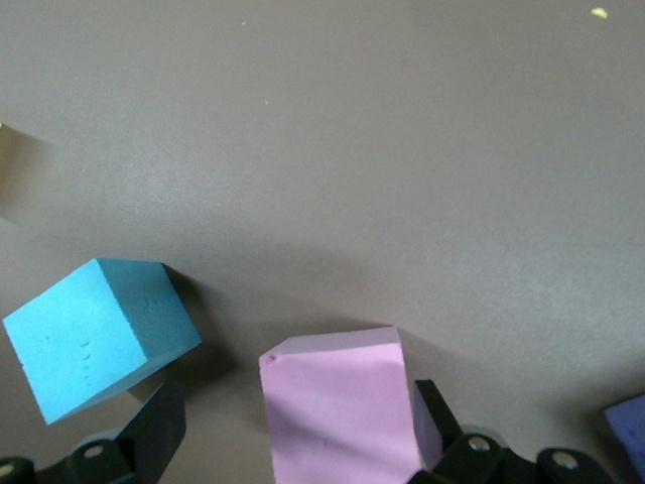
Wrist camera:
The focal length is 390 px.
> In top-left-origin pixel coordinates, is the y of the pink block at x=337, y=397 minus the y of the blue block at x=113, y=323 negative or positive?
positive
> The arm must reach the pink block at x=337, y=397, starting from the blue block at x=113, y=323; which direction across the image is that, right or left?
right
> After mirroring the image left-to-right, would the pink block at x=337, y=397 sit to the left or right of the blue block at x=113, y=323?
left
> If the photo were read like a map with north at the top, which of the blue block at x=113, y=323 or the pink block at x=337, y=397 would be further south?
the pink block
